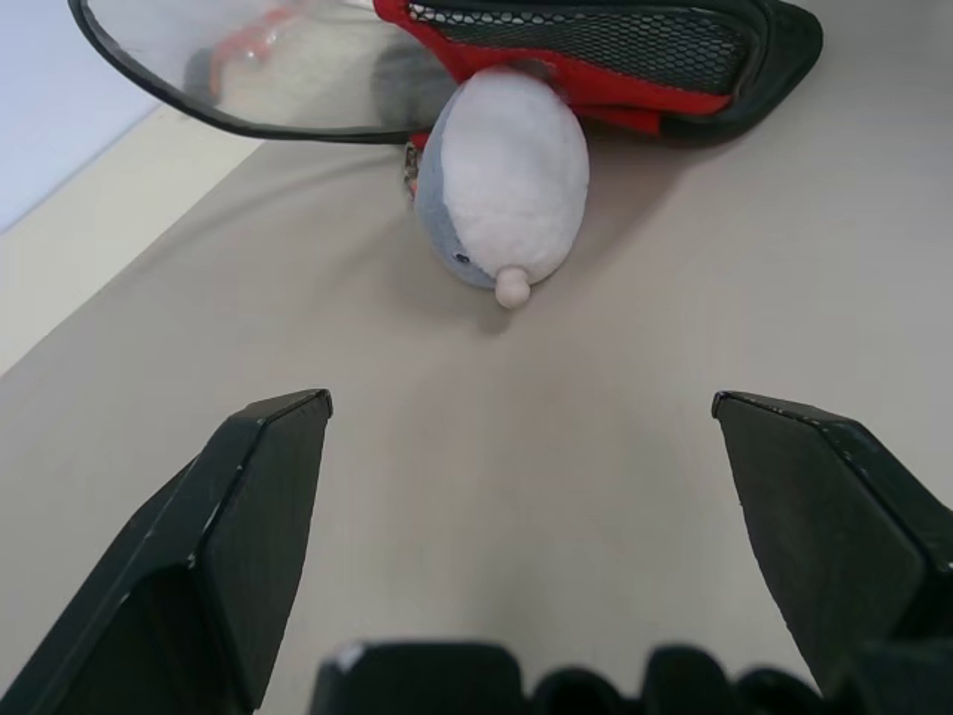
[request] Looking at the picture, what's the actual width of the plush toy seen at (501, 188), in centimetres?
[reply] 6.7 cm.
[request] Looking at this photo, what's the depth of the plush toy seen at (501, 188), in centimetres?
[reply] 20.7 cm.
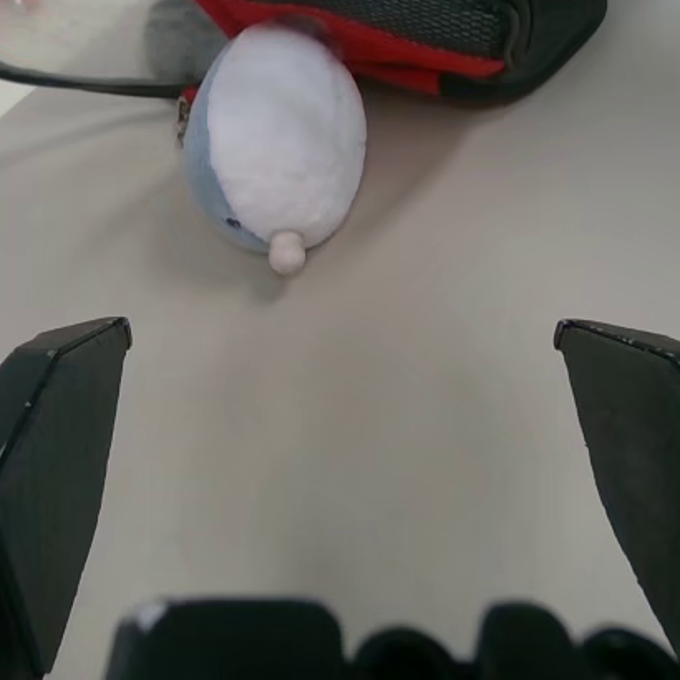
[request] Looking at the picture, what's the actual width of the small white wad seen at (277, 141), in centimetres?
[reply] 6.9 cm.
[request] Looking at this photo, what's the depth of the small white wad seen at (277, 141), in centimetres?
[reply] 22.2 cm.
